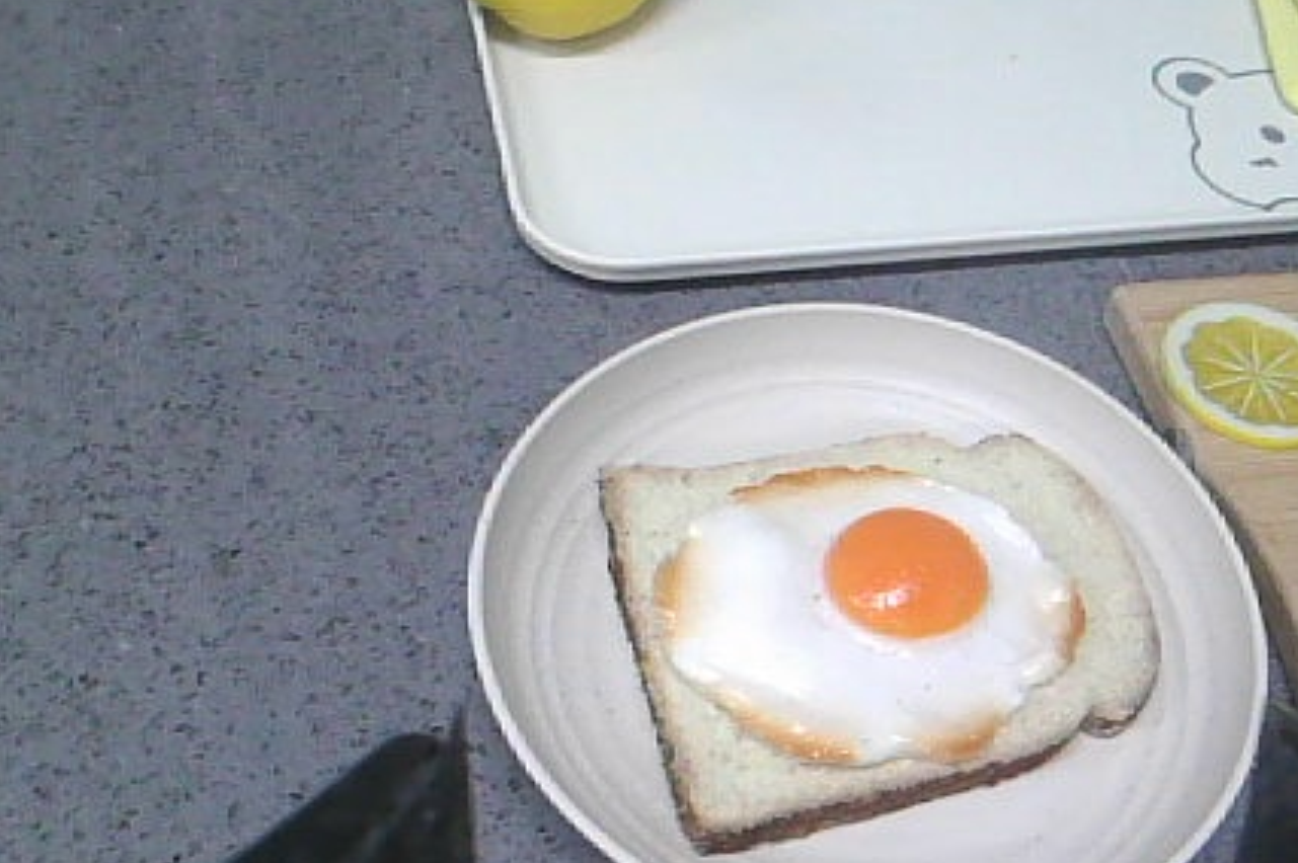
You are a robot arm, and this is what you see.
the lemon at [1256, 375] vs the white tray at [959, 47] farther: white tray
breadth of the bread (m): 0.134
